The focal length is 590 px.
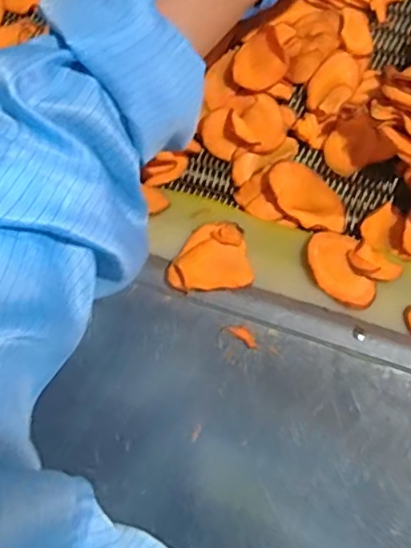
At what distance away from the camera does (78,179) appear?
0.28 metres

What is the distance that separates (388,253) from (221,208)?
0.413 feet

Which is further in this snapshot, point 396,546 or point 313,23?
point 313,23

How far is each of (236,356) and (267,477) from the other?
71 mm

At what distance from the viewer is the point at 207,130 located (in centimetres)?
45.4

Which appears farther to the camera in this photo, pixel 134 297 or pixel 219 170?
pixel 219 170

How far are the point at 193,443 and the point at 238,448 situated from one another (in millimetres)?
28

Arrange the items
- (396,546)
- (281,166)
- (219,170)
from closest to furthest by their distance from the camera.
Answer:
(396,546), (281,166), (219,170)

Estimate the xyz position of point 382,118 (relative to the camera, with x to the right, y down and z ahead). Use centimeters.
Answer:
(12.7, -11.1, 39.8)

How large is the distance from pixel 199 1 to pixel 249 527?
319mm

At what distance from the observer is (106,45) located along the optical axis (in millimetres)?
298

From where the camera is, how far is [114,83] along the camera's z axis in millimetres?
307

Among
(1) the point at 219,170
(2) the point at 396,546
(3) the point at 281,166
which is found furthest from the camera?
(1) the point at 219,170

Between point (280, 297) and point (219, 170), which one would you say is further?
point (219, 170)

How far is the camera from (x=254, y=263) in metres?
0.41

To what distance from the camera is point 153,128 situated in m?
0.34

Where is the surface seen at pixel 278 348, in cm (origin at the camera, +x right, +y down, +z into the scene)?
(4.7, 4.5, 38.4)

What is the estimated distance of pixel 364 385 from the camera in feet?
1.22

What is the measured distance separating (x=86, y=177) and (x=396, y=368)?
0.722 ft

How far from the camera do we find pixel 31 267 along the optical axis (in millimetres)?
268

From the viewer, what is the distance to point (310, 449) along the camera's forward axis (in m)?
0.37

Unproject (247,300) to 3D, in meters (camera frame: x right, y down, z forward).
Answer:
(0.028, 0.015, 0.391)

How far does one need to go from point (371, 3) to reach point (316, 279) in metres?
0.24
